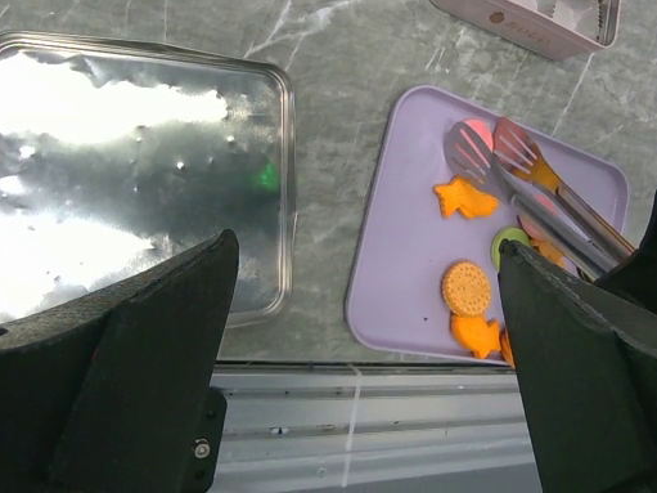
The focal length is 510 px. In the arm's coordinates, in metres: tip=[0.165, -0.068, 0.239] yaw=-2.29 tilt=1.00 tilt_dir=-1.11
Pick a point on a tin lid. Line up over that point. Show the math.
Tin lid: at (126, 151)
Spot straight below the gripper: (210, 214)
Gap right in the picture: about -0.053 m
Gap up in the picture: about 0.040 m
Picture right, in the arm's axes = (cos(yaw), sin(yaw)) = (cos(-2.29), sin(-2.29)) = (-0.659, -0.752)
Picture up, in the arm's axes = (-sin(yaw), cos(yaw)) = (0.752, -0.659)
Move = gap right * picture right + gap up * picture up = -0.053 * (-0.659, -0.752) + 0.040 * (0.752, -0.659) = (0.065, 0.013) m
Target = tip + move = (0.165, -0.068) + (0.065, 0.013) = (0.230, -0.055) m
Length of the move = sqrt(0.065^2 + 0.013^2) = 0.066 m
Lined up already (within 0.02 m)? 0.066 >= 0.02, so no
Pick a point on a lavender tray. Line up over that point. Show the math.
Lavender tray: at (395, 306)
Spot straight below the gripper: (210, 214)
Gap right in the picture: about 0.149 m
Gap up in the picture: about -0.079 m
Picture right, in the arm's axes = (cos(yaw), sin(yaw)) = (cos(-2.29), sin(-2.29)) = (-0.659, -0.752)
Picture up, in the arm's axes = (-sin(yaw), cos(yaw)) = (0.752, -0.659)
Move = gap right * picture right + gap up * picture up = 0.149 * (-0.659, -0.752) + (-0.079) * (0.752, -0.659) = (-0.158, -0.060) m
Target = tip + move = (0.165, -0.068) + (-0.158, -0.060) = (0.007, -0.128) m
Length of the move = sqrt((-0.158)^2 + (-0.060)^2) = 0.169 m
Lined up already (within 0.02 m)? 0.169 >= 0.02, so no
